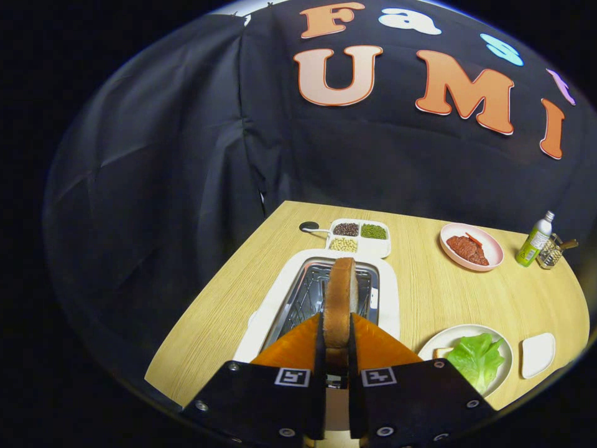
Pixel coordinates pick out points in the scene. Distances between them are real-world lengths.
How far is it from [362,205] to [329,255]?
60.0 centimetres

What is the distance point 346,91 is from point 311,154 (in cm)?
31.5

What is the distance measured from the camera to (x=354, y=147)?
0.654 meters

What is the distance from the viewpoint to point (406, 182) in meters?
0.628

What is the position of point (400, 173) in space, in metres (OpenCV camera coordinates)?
(0.343, -0.205, 0.622)

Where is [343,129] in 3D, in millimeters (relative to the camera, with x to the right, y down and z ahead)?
(142, -385, 633)

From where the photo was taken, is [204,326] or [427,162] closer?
[204,326]

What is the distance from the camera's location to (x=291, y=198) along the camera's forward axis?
0.940 m

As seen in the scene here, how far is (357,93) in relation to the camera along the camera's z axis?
1.717ft

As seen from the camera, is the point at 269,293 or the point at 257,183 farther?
the point at 257,183

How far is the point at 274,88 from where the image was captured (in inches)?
25.34

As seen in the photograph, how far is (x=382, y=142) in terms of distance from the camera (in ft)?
1.942

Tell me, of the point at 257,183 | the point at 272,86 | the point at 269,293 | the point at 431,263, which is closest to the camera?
the point at 269,293

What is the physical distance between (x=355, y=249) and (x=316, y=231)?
0.402 ft

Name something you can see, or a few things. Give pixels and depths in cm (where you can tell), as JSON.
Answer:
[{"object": "plate", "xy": [502, 373]}, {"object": "leafy greens", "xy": [476, 358], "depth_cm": 14.0}, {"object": "bread slice", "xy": [340, 302]}]

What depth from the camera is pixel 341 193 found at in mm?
789

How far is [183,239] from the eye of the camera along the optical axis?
717 millimetres

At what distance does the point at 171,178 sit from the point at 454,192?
994mm
